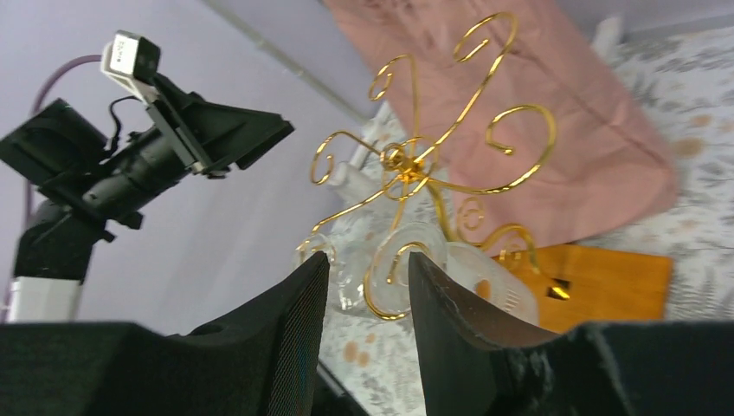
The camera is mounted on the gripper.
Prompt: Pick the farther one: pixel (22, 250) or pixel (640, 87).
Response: Pixel (640, 87).

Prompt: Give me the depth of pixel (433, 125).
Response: Approximately 0.658 metres.

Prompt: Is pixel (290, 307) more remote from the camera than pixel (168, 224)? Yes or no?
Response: no

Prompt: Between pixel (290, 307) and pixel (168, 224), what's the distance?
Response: It comes to 0.784 metres.

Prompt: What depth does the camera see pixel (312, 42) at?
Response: 0.852 metres or so.

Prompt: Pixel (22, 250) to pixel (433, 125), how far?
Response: Around 0.569 metres, point to point.

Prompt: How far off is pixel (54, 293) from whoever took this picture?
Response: Depth: 0.375 metres.

